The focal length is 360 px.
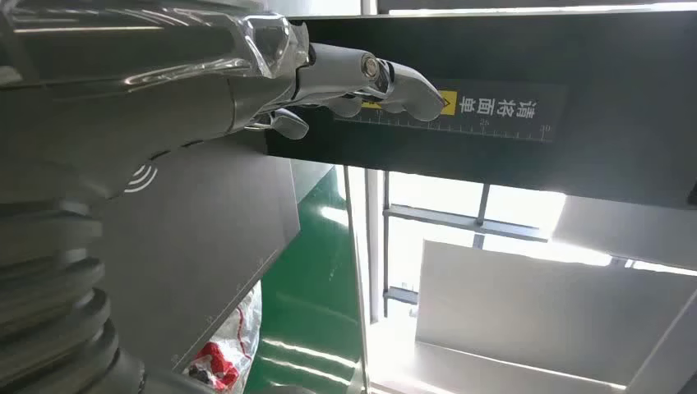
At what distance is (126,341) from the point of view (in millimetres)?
258

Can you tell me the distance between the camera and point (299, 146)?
0.354 metres
